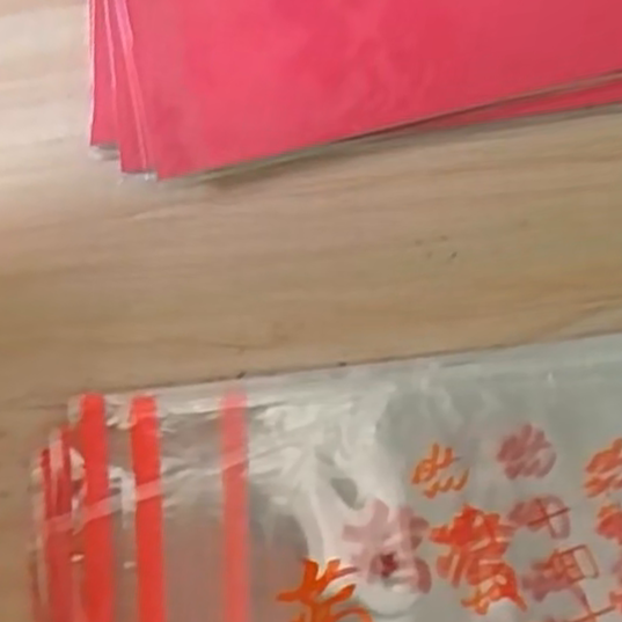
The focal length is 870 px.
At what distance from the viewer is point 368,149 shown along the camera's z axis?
1.550 feet

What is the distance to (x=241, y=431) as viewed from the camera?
409mm

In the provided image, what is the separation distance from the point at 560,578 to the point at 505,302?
0.134m

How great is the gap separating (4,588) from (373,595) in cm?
16.7

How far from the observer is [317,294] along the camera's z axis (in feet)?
1.475

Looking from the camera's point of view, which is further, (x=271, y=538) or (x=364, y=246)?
(x=364, y=246)

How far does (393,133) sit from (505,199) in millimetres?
71

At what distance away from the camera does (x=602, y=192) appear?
1.538 ft

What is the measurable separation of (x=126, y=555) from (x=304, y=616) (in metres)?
0.084

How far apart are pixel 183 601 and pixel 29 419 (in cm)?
11.6

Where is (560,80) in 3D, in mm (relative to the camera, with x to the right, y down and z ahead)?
(136, -126, 469)

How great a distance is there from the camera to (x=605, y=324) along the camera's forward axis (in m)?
0.437

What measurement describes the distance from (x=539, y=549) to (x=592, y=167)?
0.206 metres

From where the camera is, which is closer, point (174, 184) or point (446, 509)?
point (446, 509)

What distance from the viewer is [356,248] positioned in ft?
1.500

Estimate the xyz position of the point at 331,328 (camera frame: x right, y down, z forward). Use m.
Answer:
(0.011, 0.009, 0.441)

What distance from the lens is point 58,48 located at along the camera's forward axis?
19.91 inches

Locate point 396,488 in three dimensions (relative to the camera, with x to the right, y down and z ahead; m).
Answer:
(0.040, 0.082, 0.409)

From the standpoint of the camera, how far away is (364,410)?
1.377 ft

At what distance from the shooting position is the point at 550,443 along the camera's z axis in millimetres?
414

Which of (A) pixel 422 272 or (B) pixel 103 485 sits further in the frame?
(A) pixel 422 272
